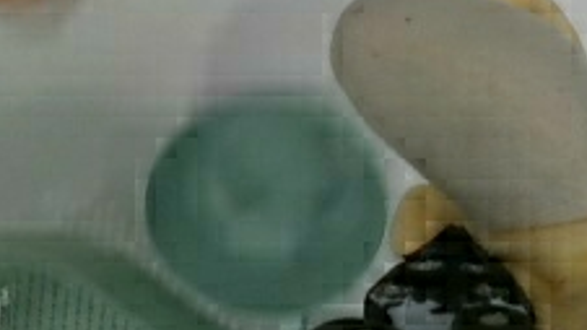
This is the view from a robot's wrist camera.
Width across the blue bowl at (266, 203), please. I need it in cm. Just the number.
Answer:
13.9
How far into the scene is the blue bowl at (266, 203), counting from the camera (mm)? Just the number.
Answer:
454
